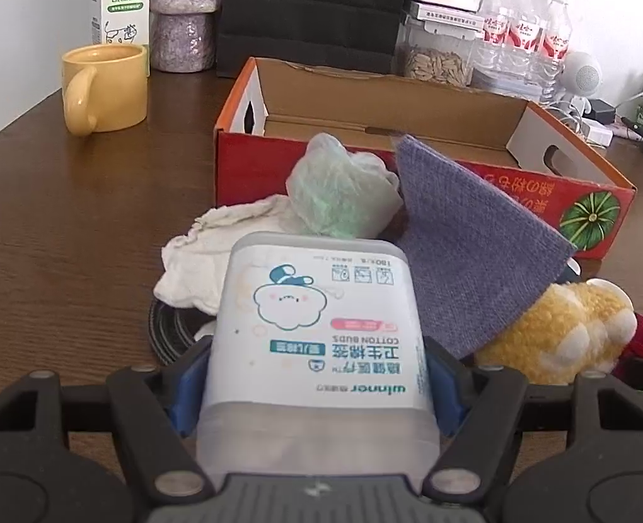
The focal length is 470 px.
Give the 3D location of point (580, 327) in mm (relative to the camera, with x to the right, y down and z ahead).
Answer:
(122, 33, 197)

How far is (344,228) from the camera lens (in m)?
0.254

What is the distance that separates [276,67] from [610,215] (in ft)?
1.180

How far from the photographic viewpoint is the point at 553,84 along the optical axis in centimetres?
72.3

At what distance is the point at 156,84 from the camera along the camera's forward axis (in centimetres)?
58.8

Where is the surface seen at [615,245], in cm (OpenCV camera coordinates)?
(28.2, -1.1, 38.8)

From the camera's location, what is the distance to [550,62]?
686 millimetres

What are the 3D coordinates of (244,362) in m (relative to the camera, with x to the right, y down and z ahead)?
(-0.019, 0.025, 0.114)

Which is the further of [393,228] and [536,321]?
[393,228]

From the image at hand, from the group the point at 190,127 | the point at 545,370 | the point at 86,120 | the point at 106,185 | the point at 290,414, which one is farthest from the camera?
the point at 190,127

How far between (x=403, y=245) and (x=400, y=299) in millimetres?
143

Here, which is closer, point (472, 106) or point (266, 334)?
point (266, 334)

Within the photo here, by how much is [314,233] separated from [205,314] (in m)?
0.074

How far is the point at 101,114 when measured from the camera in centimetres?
42.4

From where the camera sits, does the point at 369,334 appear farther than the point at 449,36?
No

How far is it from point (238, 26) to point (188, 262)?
1.609 ft

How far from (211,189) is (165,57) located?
387mm

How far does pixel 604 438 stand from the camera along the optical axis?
0.064 meters

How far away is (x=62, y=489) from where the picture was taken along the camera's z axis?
0.174 ft

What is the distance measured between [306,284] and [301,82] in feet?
1.320

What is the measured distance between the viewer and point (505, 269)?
8.10 inches

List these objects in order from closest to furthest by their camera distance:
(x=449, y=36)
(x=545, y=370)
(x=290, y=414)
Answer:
(x=290, y=414) < (x=545, y=370) < (x=449, y=36)

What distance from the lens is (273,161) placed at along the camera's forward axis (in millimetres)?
295
